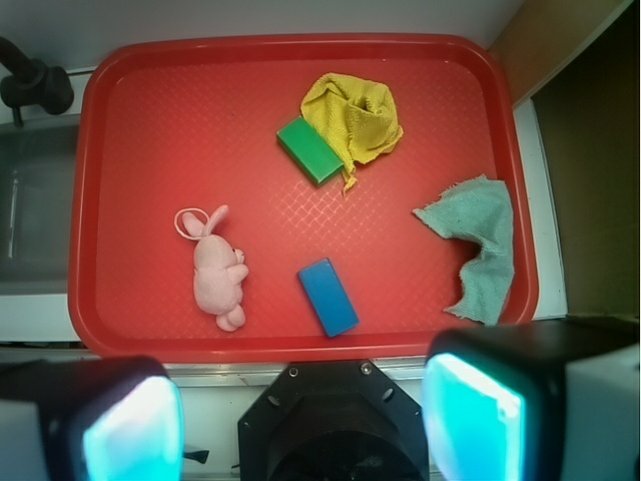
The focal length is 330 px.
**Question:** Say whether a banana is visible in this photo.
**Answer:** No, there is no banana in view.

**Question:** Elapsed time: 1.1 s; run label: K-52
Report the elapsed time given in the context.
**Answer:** 1.1 s

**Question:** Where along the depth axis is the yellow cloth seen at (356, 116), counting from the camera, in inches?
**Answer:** 10.5

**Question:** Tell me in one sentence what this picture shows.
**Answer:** It shows a top-down view of a red tray with a pink bunny toy, two blocks and two pieces of cloth on it.

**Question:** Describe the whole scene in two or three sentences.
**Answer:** A red tray holds a pink bunny toy, a green block, a blue block, a yellow cloth and a teal cloth. The tray sits on a pale surface, with a grey container to its left. Dark gripper parts with bright cyan-white areas show along the bottom edge.

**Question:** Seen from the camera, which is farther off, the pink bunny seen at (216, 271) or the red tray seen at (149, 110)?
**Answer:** red tray

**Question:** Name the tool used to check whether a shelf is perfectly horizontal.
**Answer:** A spirit level

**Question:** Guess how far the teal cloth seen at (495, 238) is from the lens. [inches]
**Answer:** 10.9

